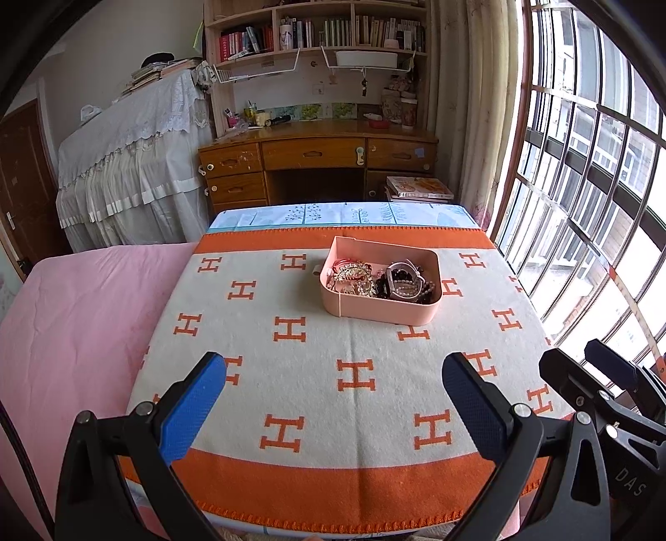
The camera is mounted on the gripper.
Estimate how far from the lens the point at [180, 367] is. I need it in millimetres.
308

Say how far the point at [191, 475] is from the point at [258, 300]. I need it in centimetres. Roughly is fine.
28

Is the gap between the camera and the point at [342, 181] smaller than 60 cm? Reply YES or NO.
NO.

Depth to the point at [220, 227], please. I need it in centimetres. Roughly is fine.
57

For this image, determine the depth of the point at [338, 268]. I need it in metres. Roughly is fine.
0.43

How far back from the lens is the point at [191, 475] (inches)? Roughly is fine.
8

